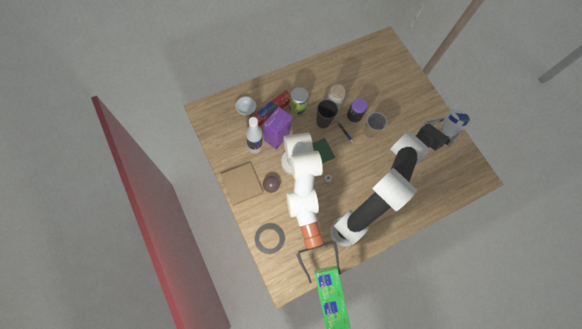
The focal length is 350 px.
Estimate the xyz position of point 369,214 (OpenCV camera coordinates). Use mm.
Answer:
(242, 155, 1086)

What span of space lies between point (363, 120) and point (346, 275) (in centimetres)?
103.4

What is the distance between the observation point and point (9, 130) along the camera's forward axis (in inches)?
88.93

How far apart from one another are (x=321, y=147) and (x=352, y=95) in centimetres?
30.7

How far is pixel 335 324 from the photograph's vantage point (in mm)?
1075

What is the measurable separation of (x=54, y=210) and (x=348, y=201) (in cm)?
179.6

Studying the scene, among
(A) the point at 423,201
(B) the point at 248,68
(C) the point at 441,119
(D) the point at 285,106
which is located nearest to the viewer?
(C) the point at 441,119

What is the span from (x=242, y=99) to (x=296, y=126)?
0.255 meters

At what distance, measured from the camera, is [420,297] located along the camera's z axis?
209.4 centimetres

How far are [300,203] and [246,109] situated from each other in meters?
0.565

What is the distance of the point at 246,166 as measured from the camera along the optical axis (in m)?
1.385

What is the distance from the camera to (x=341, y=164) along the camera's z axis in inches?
56.87

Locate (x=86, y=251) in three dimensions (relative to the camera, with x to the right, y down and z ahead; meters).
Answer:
(-1.184, 0.507, 2.044)

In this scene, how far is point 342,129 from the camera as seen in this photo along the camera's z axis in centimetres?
149.0

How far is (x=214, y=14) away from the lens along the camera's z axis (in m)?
2.690

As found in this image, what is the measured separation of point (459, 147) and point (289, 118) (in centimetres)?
75.8

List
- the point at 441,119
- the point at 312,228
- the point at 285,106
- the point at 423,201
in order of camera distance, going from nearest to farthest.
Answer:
the point at 312,228, the point at 441,119, the point at 423,201, the point at 285,106

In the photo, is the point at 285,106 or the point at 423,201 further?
the point at 285,106

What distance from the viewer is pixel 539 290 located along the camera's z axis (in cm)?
215.9

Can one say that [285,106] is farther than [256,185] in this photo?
Yes

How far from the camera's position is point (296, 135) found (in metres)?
1.242

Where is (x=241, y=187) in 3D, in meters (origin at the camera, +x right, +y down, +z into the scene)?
(-0.191, 0.088, 1.354)

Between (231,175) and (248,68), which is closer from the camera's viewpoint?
(231,175)
